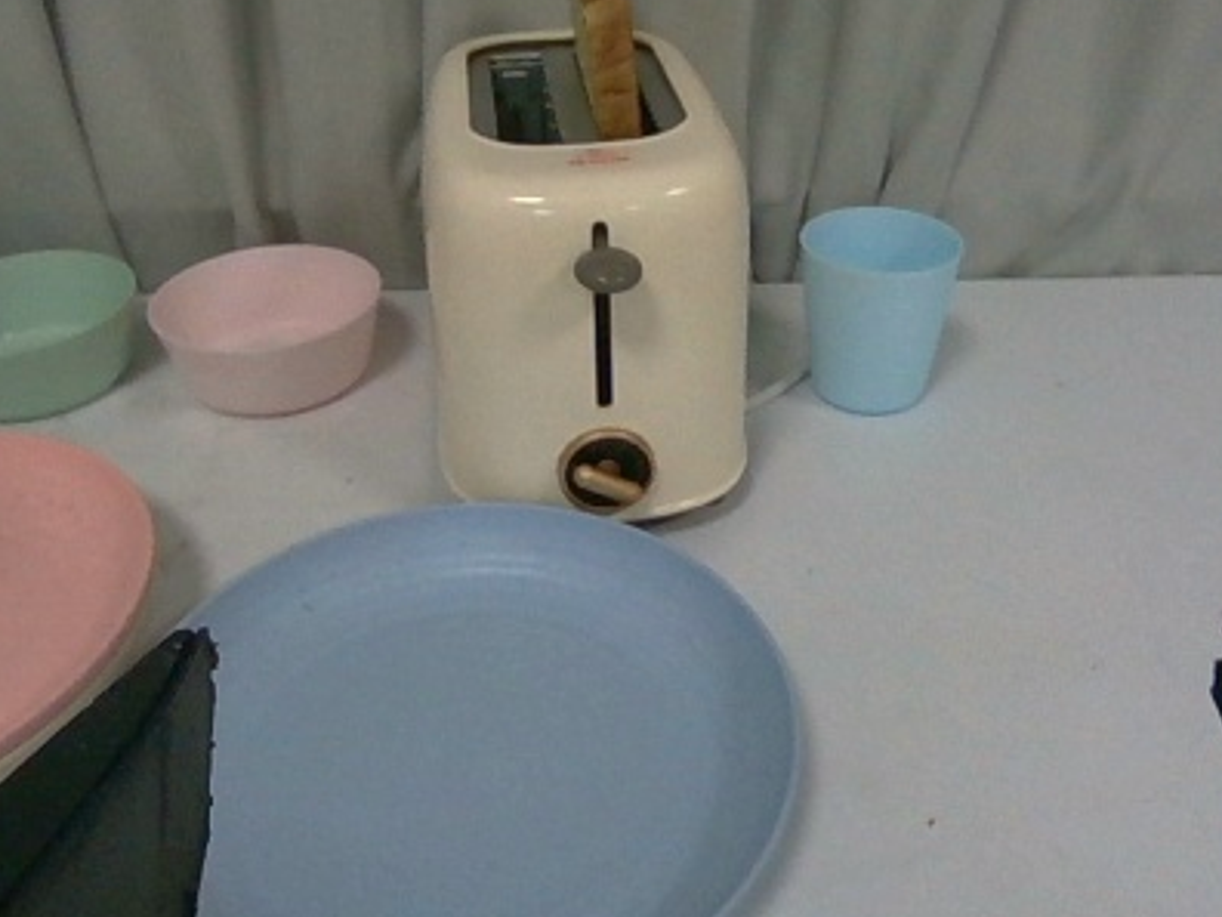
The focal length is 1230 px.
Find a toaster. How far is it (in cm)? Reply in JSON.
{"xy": [587, 260], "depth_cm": 45.0}
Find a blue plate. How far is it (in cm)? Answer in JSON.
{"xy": [507, 724], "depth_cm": 43.2}
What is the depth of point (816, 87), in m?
0.649
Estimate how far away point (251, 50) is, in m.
0.642
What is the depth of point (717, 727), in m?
0.422
